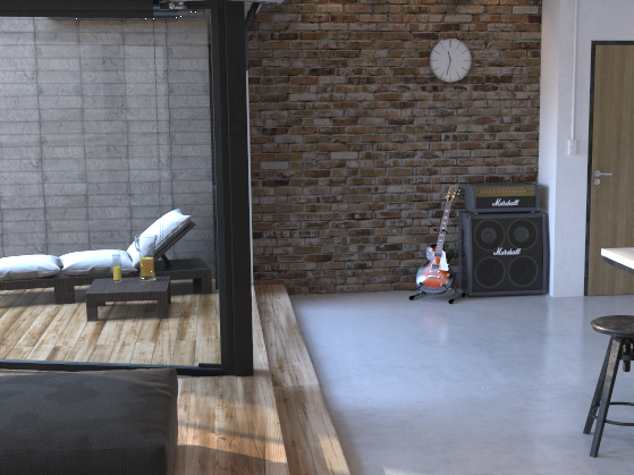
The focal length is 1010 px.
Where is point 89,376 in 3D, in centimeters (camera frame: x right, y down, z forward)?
(-94, 58, 422)

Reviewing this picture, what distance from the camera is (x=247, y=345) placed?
18.0 ft

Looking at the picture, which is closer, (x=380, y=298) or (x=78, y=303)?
(x=78, y=303)

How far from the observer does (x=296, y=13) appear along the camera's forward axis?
8.30 m

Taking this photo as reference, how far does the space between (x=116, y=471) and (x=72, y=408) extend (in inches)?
16.5

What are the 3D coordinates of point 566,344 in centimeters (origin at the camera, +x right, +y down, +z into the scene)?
(172, 74, 686)

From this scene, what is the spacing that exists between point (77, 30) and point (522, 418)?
3157mm

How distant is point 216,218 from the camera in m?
5.46

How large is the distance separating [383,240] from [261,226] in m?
1.06

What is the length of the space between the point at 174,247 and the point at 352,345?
187 centimetres

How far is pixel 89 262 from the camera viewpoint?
5.64m

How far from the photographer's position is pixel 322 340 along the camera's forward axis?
7080 mm

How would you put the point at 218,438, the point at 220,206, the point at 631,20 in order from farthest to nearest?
the point at 631,20 → the point at 220,206 → the point at 218,438

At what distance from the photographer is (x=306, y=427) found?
4962 mm

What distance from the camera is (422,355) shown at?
21.8ft

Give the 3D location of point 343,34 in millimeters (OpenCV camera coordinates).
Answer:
(219, -1682, 8361)

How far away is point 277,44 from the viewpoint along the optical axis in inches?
328

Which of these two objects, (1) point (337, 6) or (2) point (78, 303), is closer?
(2) point (78, 303)

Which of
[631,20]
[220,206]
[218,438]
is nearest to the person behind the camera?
[218,438]

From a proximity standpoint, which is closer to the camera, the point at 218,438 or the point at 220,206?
the point at 218,438

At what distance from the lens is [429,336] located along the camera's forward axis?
282 inches

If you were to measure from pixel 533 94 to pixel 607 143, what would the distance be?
2.60 ft

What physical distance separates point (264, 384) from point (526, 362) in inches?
76.8
